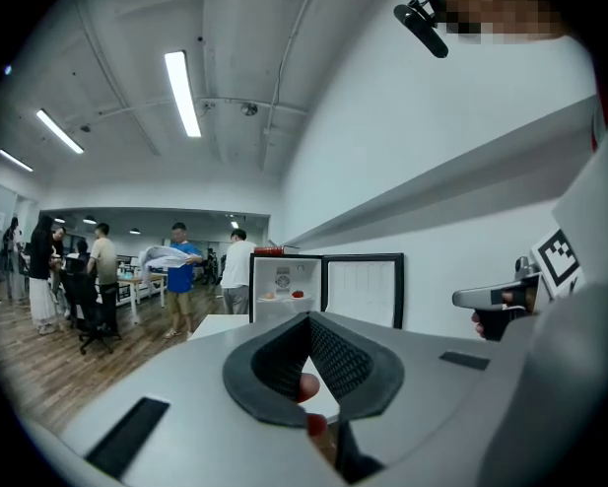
So how far away from us is the fridge located at (286, 285) in this picture?
=> ~0.98 meters.
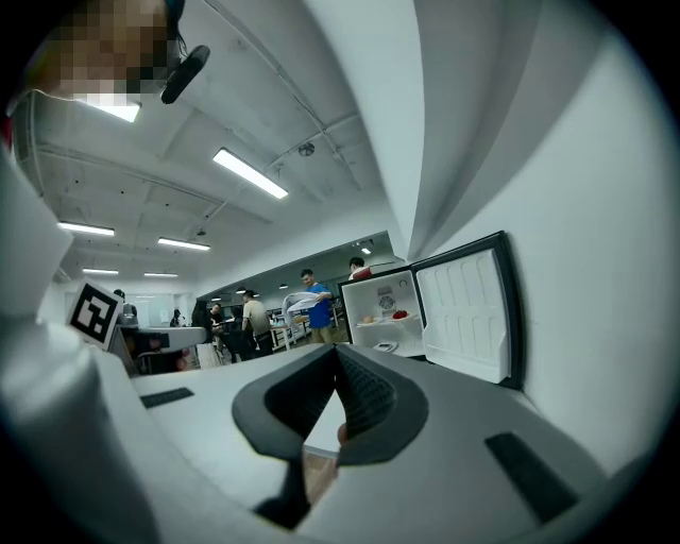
So how far away from us is the surface at (233, 206) in this picture?
=> ~2.89 meters.
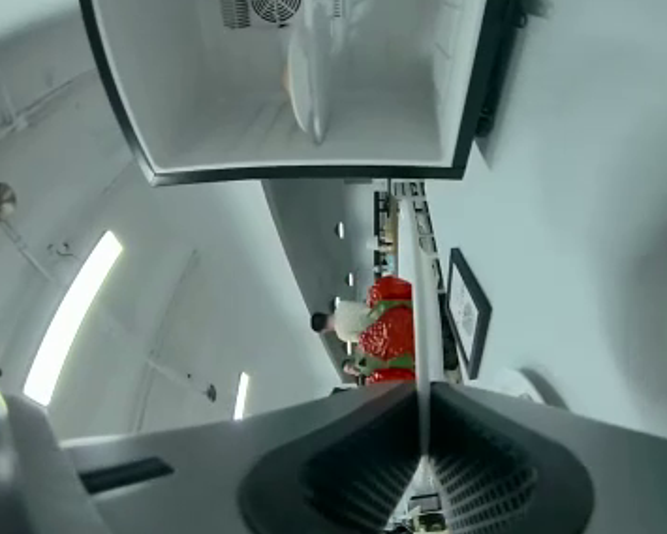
So how far away from us is the surface at (498, 252) in this picture?
=> ~0.31 meters.
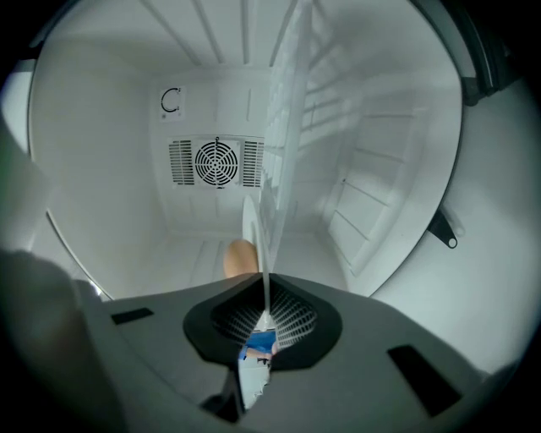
So how far away from us is the surface at (379, 264) in this picture?
=> ~0.15 meters.
